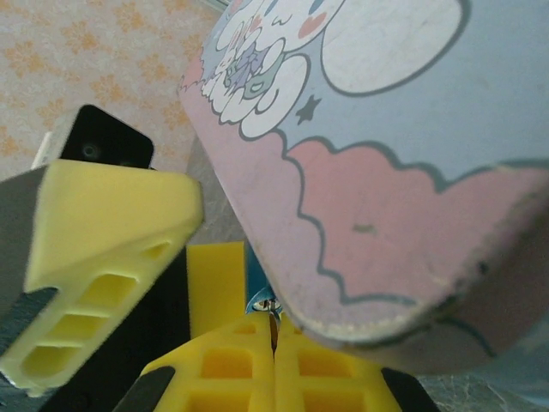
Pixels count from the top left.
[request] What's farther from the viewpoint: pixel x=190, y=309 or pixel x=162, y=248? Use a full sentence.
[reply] Between pixel x=162, y=248 and pixel x=190, y=309, the one that lies farther from the camera is pixel x=190, y=309.
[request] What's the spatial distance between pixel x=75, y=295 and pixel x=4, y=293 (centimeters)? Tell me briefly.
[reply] Straight-line distance, pixel x=75, y=295 to pixel x=4, y=293: 1.3 cm.
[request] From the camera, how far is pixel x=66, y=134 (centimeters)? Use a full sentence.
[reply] From the lens, pixel x=66, y=134 is about 14.5 cm away.
